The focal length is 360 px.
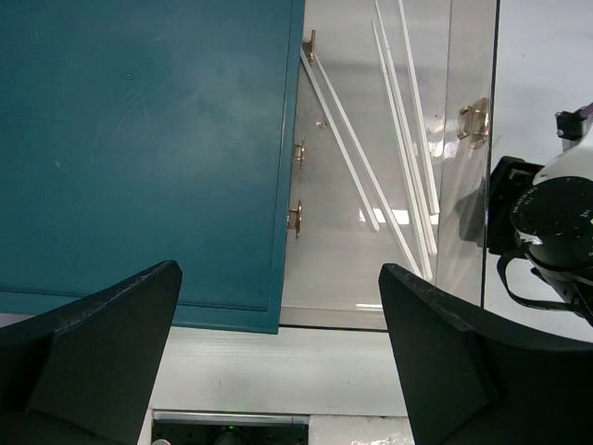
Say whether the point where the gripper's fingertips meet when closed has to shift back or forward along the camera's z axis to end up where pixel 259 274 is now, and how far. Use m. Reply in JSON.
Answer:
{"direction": "forward", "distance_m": 0.091}

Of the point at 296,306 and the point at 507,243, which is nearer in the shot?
the point at 507,243

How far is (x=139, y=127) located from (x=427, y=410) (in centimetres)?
23.3

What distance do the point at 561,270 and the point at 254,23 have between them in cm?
28.7

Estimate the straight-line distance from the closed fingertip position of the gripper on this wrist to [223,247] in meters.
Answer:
0.10

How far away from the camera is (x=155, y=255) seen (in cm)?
24.2

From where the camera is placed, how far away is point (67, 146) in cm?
24.2

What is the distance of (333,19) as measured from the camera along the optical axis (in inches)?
18.82

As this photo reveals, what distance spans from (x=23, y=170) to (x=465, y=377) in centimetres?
28.1

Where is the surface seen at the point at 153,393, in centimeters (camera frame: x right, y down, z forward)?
(-18.1, 21.4, 46.6)

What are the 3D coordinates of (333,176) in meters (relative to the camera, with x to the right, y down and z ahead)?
(0.052, -0.067, 0.474)

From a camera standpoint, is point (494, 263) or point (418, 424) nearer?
point (418, 424)

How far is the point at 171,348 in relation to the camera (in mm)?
468

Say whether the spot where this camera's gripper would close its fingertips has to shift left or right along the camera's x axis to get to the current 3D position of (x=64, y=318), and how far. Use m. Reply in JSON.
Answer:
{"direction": "left", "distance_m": 0.049}

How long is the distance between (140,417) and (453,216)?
0.44 meters

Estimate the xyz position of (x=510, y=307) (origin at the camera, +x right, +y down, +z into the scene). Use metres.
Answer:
(0.285, 0.103, 0.470)

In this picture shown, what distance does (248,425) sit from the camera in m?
0.47

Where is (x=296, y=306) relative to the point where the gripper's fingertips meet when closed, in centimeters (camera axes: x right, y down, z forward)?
(0.9, 8.4, 32.0)

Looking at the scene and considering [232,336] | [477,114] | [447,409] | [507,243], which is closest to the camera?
[447,409]

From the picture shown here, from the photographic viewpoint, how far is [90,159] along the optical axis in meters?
0.24

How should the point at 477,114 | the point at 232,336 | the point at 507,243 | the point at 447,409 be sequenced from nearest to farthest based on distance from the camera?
the point at 447,409, the point at 477,114, the point at 507,243, the point at 232,336

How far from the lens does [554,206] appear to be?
247 millimetres

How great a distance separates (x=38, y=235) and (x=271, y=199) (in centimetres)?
15.8

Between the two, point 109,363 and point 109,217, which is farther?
point 109,217

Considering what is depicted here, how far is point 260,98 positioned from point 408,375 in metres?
0.20

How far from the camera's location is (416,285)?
4.47 inches

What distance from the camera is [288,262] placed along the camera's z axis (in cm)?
47.1
